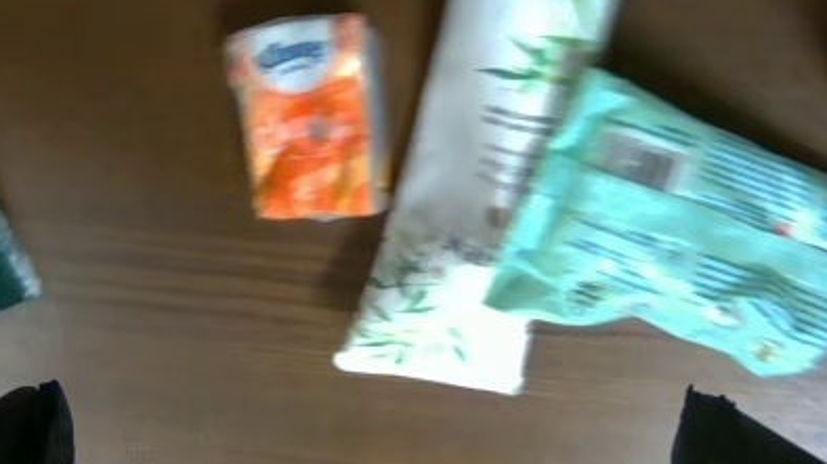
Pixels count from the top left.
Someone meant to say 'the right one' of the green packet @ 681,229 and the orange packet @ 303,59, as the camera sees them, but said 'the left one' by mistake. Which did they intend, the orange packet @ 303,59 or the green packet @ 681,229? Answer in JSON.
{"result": "the green packet"}

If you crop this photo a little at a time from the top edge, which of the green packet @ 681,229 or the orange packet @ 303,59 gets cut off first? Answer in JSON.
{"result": "the orange packet"}

